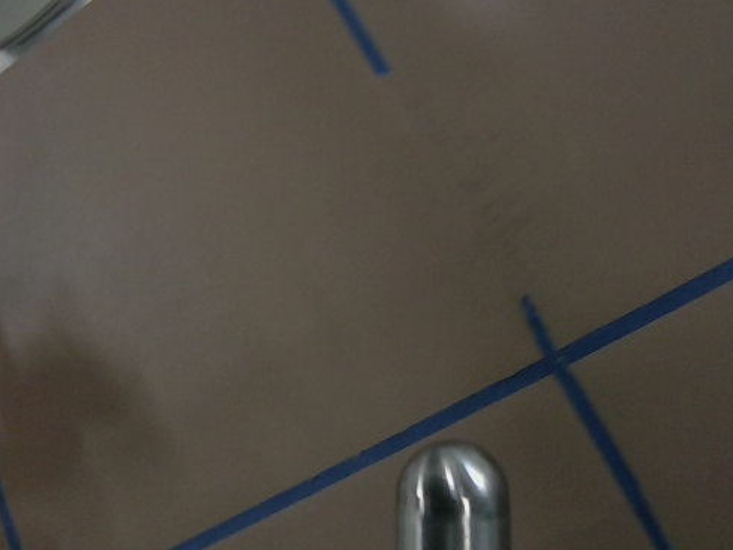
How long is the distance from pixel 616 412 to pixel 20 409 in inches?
16.09

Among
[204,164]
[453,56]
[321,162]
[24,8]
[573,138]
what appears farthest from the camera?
[24,8]

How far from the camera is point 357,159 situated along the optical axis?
42.8 cm

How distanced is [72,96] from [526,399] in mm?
387

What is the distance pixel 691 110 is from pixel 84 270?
1.329 ft

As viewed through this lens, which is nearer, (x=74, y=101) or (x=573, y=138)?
(x=573, y=138)

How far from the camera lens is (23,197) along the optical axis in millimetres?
529

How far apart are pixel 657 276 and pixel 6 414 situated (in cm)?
45.2

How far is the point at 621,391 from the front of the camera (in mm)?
361

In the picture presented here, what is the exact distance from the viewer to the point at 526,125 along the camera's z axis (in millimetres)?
390

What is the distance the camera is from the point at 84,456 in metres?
0.49

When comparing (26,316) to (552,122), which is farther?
(26,316)

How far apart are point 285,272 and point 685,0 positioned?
0.28m

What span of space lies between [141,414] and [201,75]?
0.757 ft

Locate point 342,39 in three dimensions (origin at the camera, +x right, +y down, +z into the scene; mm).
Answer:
(-15, -149, 438)

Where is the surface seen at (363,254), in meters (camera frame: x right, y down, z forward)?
(-0.002, -0.013, 0.423)

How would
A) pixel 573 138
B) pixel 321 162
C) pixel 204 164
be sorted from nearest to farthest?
pixel 573 138
pixel 321 162
pixel 204 164

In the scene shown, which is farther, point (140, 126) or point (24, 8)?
point (24, 8)

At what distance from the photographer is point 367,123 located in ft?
1.40

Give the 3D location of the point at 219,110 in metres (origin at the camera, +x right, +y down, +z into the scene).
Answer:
(-0.098, -0.110, 0.469)

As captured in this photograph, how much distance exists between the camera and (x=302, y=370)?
0.43m

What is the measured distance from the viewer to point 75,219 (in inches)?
20.01

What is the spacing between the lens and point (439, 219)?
0.41 metres
